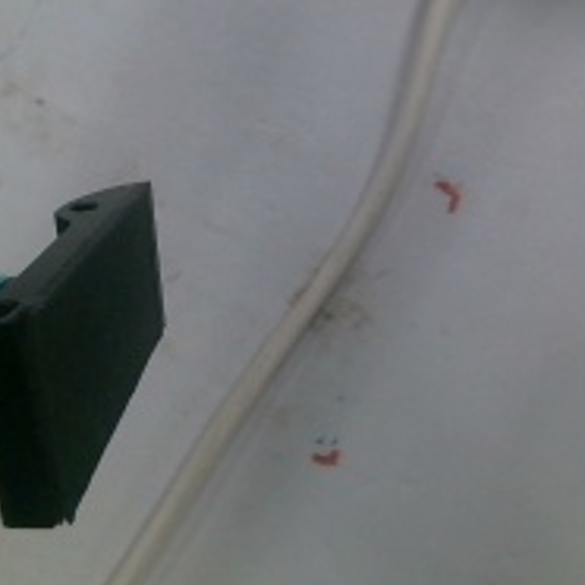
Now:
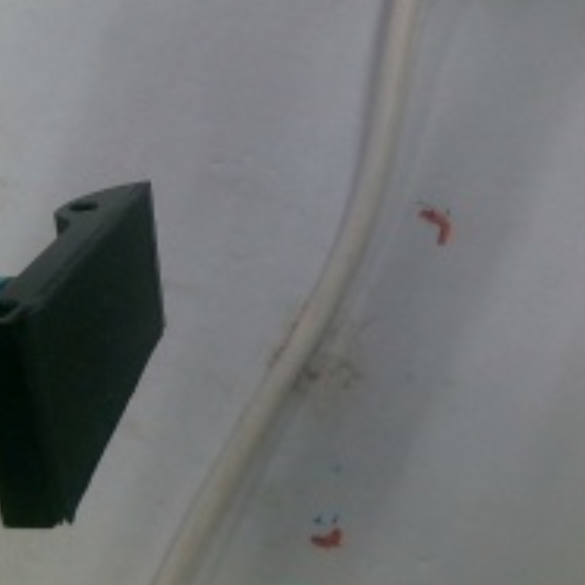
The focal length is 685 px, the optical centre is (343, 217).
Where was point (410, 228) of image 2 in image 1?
[425, 195]
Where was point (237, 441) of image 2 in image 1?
[256, 367]
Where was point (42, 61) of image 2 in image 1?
[116, 18]
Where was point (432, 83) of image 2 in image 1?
[457, 71]
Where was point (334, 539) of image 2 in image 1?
[333, 458]
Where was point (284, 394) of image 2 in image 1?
[301, 330]
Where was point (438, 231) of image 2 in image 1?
[450, 200]
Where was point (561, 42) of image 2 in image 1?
[574, 46]
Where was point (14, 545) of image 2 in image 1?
hidden
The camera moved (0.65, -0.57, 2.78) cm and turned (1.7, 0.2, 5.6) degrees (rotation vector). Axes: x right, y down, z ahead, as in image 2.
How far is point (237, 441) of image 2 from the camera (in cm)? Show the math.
In image 1: (256, 367)
Lens distortion: small
Without the rotation = (256, 367) rotated by (-1.7, -0.2, -5.6) degrees = (269, 396)
Parallax in y = 396 - 441 = -45 px
Pixels from centre = 396 - 217 = 179 px
Depth = (focal length × move down - pixels from centre × move ahead) / parallax = (685 × (-0.57) - 179 × 2.78) / (-45) = (-390.45 - 497.62) / (-45) = -888.07 / (-45) = 19.7 cm
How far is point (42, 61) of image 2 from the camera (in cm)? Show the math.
In image 1: (116, 18)
Lens distortion: small
Without the rotation = (116, 18) rotated by (-1.7, -0.2, -5.6) degrees = (98, 63)
Parallax in x = 98 - 42 = 56 px
Pixels from centre = 98 - 343 = -245 px
Depth = (focal length × move right - pixels from centre × move ahead) / parallax = (685 × 0.65 - (-245) × 2.78) / 56 = (445.25 - (-681.1)) / 56 = 1126.35 / 56 = 20.1 cm
